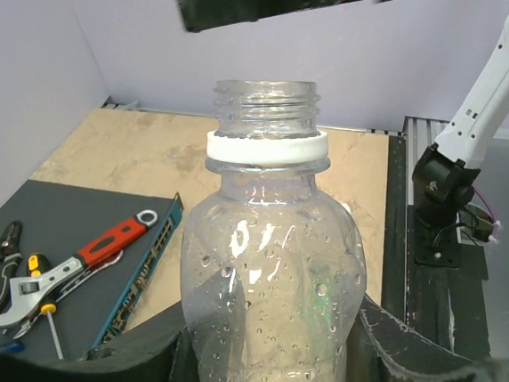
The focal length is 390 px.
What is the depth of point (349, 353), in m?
0.102
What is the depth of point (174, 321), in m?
0.093
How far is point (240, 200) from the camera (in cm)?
9.1
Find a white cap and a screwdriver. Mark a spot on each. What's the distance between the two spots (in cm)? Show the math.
White cap: pixel (232, 150), depth ~ 9.0 cm
Screwdriver: pixel (39, 264), depth ~ 53.5 cm
Difference across the image ~ 36.7 cm
Depth difference = 53.5 - 9.0 = 44.5 cm
Distance = sqrt(difference across the image**2 + depth difference**2) = sqrt(36.7**2 + 44.5**2) = 57.7 cm
